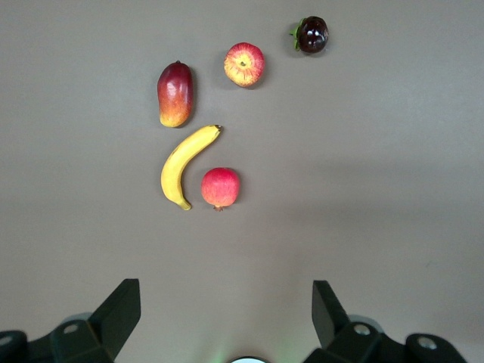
[request] Give me the width of the pinkish-red round fruit located at [221, 181], please. (Unit: inches)
[reply] ~3.1 inches.
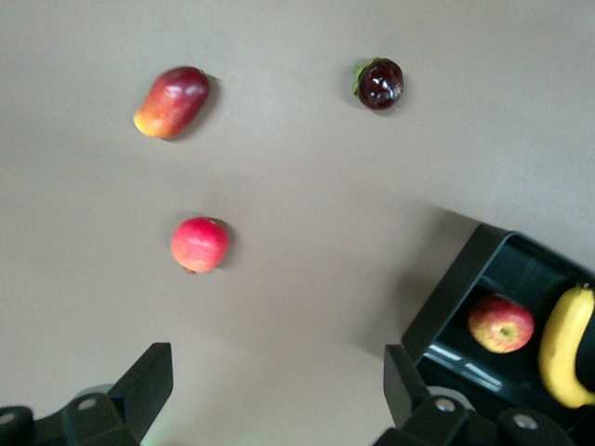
[request] Give me the width of the small dark maroon fruit located at [378, 85], please. (Unit: inches)
[reply] ~2.2 inches.
